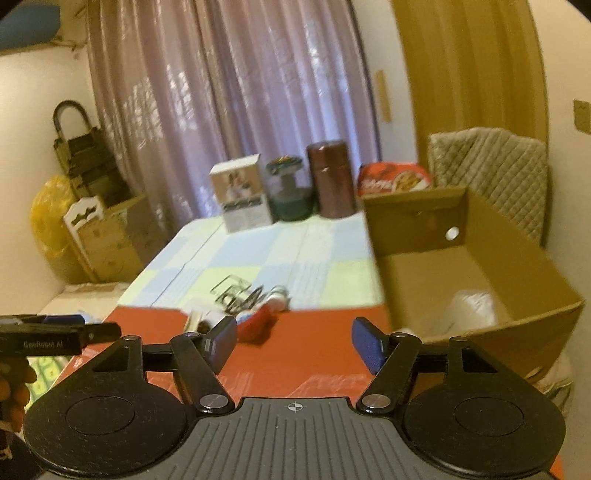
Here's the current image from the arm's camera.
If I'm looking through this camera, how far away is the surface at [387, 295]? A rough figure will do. That's 43 cm.
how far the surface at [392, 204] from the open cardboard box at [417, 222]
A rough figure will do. Close to 6 cm.
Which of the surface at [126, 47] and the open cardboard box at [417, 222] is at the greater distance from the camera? The surface at [126, 47] is farther.
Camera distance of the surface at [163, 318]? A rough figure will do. Close to 50 cm.
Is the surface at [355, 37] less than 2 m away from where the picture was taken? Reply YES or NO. YES
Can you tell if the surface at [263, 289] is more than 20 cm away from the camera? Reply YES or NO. YES
